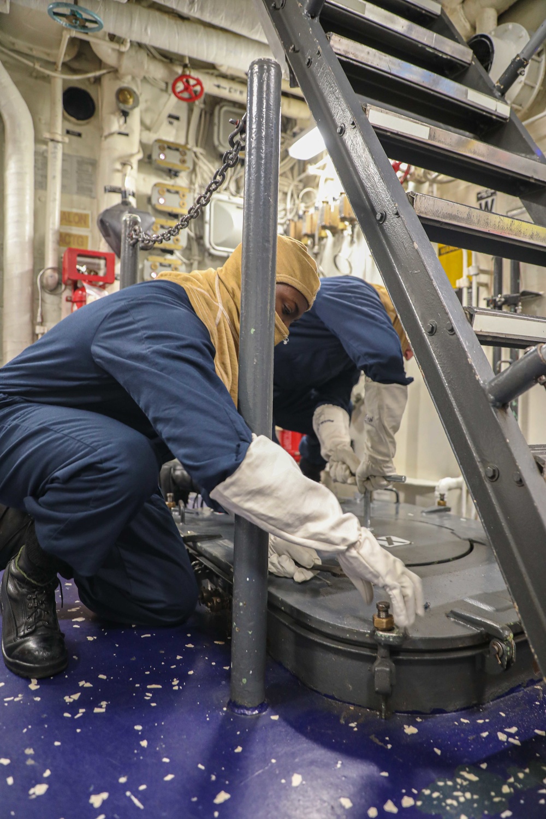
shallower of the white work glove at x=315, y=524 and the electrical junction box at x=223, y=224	white work glove
